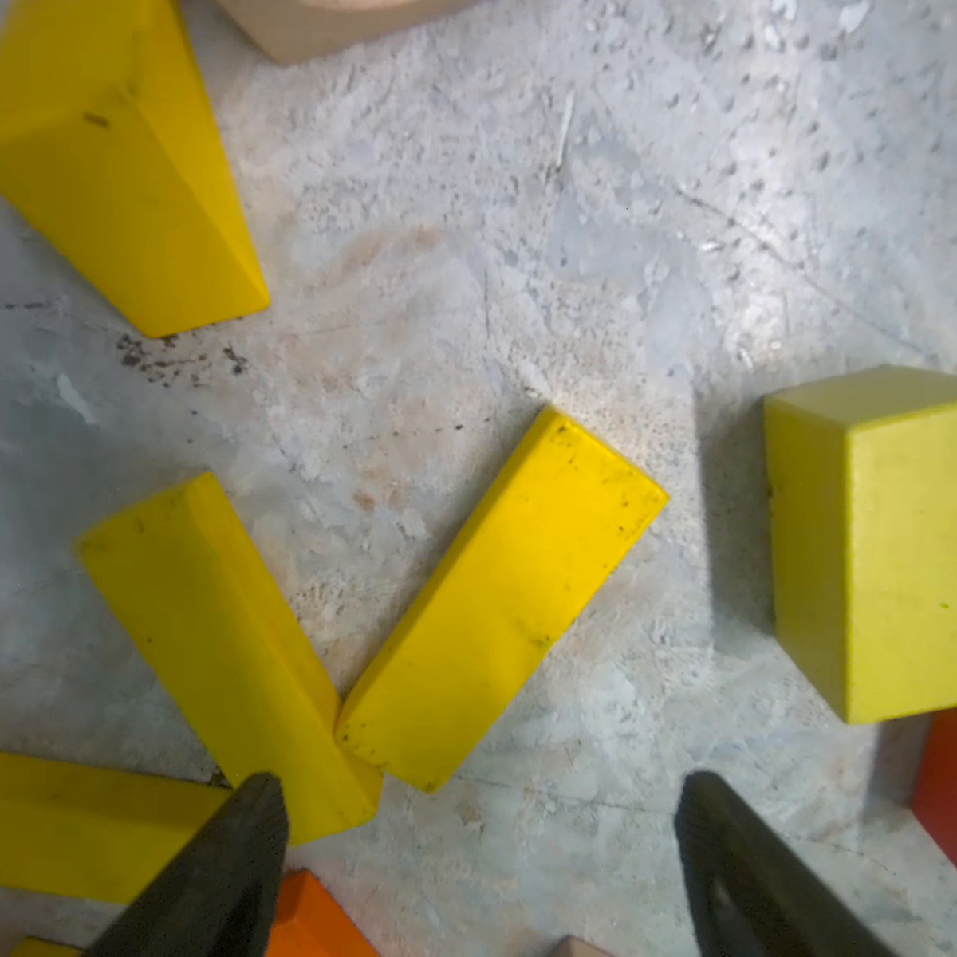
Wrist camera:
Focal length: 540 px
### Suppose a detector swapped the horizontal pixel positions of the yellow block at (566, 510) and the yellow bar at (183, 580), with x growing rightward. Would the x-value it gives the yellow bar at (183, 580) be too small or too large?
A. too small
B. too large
B

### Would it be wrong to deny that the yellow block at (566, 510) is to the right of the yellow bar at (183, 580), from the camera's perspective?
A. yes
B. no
A

